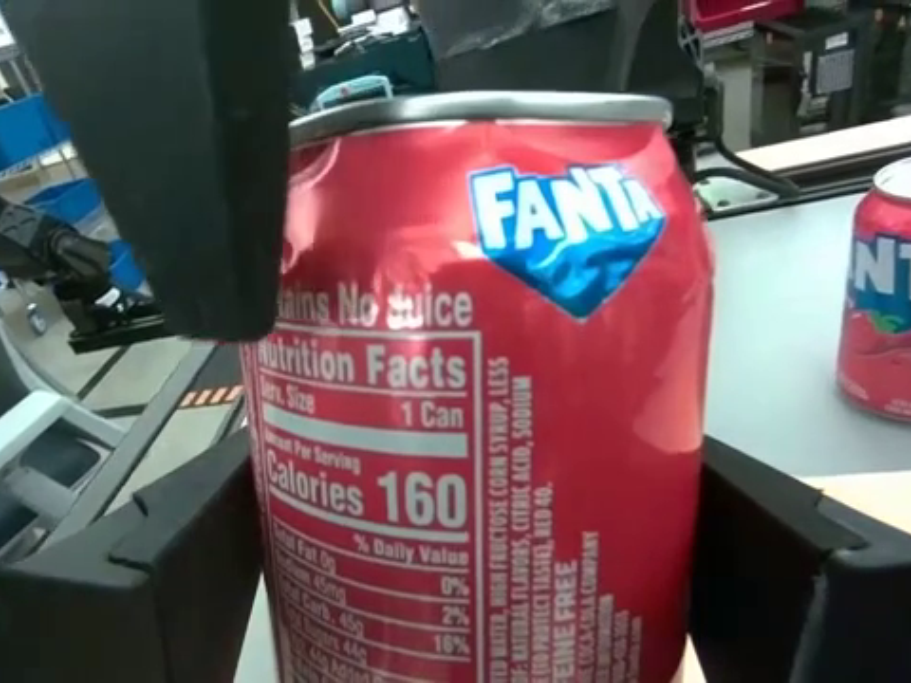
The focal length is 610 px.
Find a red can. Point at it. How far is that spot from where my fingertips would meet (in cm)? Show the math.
Where the fingertips would meet: at (436, 450), depth ≈ 10.9 cm
Red can: at (479, 361), depth ≈ 6.1 cm
Ahead = object depth - fingertip depth = 6.1 - 10.9 = -4.8 cm
Right of the fingertips ≈ 0.0 cm
Down from the fingertips ≈ -1.7 cm
Straight-line distance = √(ahead² + right² + down²) = √((-4.8)² + 0.0² + (-1.7)²) = 5.1 cm
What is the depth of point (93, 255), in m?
0.66
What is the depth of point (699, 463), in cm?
8.1
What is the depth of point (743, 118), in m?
3.05
